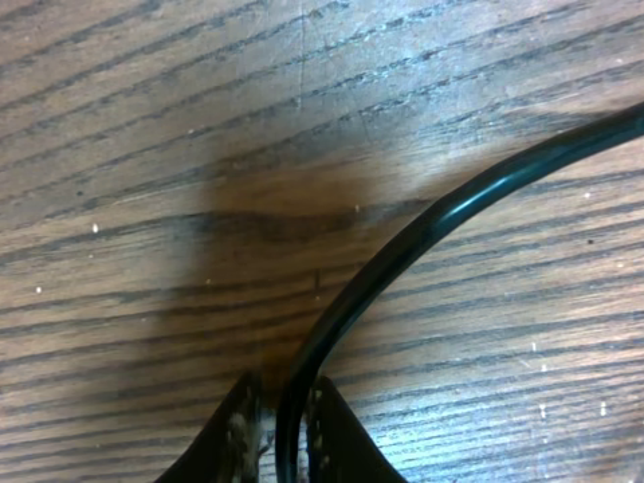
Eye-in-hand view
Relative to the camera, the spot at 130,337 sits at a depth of 9.3 cm.
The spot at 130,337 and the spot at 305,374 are 3.9 cm apart.
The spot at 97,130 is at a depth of 8.5 cm.
